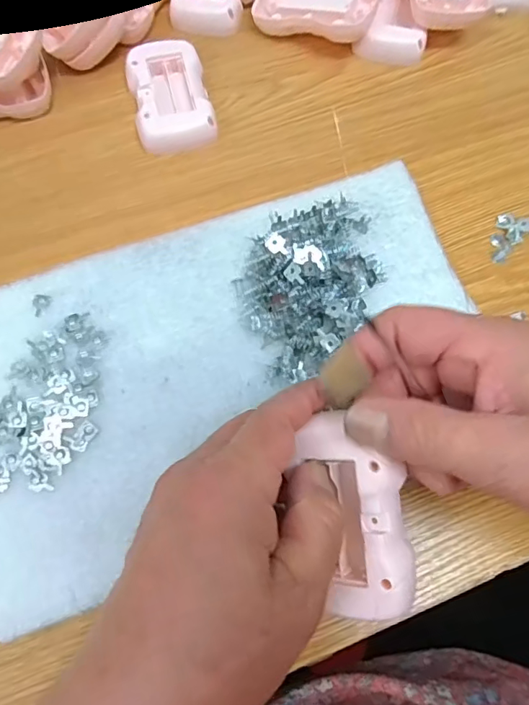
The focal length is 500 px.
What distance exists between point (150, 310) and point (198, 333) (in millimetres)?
32

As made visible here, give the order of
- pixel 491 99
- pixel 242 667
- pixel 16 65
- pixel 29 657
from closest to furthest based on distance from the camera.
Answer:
pixel 242 667, pixel 29 657, pixel 16 65, pixel 491 99

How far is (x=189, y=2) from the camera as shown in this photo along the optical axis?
1.215 ft

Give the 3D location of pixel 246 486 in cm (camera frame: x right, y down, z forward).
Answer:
(-0.6, 4.6, 17.3)

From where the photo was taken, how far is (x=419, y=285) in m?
0.304

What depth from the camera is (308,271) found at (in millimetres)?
282

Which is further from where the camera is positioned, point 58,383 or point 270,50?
point 270,50

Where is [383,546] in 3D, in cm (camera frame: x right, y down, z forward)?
(4.8, 7.9, 20.4)

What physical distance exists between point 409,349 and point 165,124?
0.755 feet

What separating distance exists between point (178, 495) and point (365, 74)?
13.20 inches

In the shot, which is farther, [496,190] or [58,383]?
[496,190]

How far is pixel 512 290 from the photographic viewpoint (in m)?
0.316

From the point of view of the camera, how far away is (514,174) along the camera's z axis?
0.345 meters

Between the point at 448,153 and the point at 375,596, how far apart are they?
0.290 meters

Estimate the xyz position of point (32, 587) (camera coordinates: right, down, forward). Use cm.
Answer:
(-11.4, 11.5, 24.6)

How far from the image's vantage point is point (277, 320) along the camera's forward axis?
28.4 centimetres

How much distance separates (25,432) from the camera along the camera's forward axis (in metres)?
0.268

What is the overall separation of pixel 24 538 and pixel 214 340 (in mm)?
141

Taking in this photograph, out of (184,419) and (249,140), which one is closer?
(184,419)

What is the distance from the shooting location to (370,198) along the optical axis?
1.055 feet

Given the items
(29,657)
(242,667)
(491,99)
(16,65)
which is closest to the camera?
(242,667)

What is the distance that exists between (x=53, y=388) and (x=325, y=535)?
17.3 centimetres

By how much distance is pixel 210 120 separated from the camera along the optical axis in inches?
13.06
